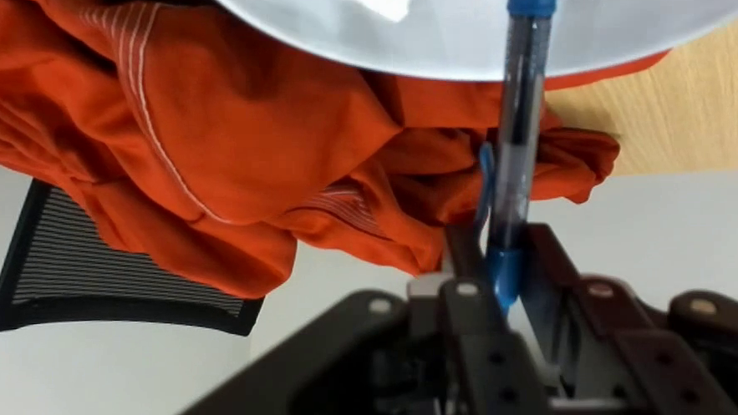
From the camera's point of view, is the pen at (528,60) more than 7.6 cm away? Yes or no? yes
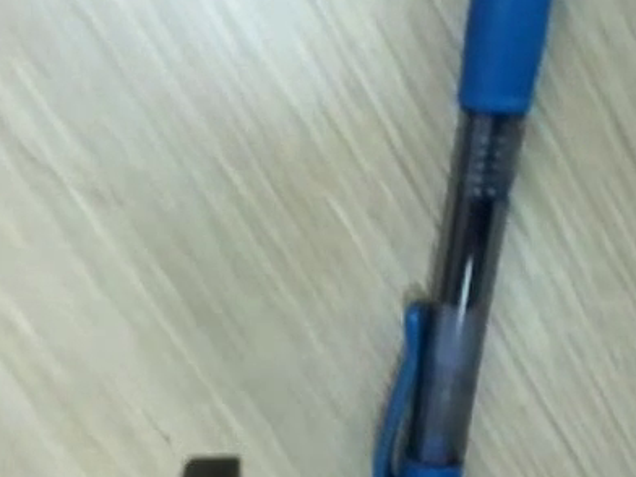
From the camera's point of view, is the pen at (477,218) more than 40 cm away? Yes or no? no
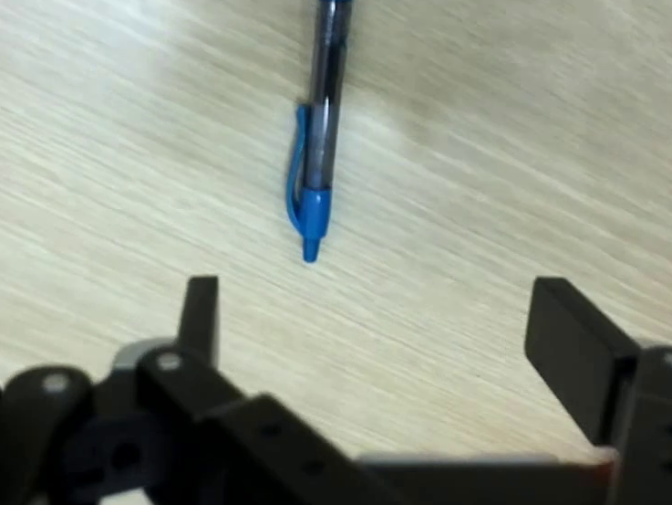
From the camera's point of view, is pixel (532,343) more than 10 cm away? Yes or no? yes
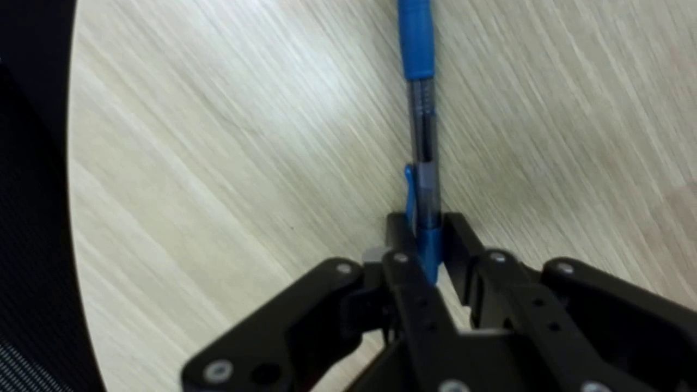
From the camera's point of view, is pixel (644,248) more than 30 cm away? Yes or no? no
